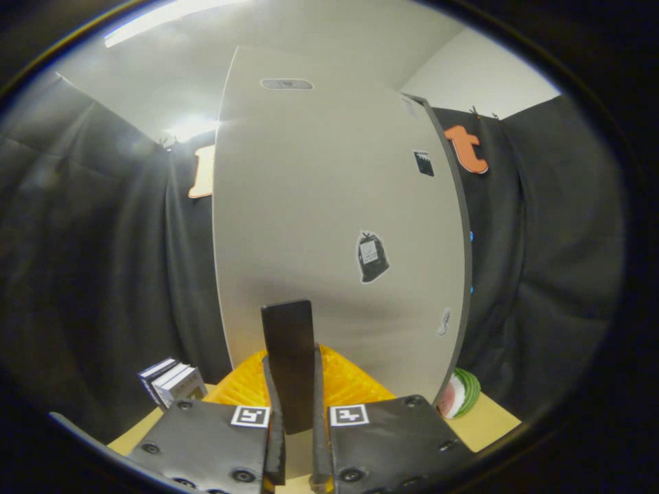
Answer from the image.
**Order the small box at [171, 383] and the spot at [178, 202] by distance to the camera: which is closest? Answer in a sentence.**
The small box at [171, 383] is nearer the lens.

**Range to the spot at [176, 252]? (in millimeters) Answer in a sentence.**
It's about 818 millimetres away.

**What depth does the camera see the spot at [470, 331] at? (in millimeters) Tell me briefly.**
Close to 747 millimetres.

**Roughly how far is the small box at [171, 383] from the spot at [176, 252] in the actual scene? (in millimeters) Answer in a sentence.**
I get 663 millimetres.

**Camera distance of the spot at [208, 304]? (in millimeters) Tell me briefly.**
Roughly 807 millimetres from the viewpoint.

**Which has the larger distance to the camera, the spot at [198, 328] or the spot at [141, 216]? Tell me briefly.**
The spot at [198, 328], by depth.

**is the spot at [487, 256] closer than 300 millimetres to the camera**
No

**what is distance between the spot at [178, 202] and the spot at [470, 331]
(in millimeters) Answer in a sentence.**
My estimate is 1447 millimetres.

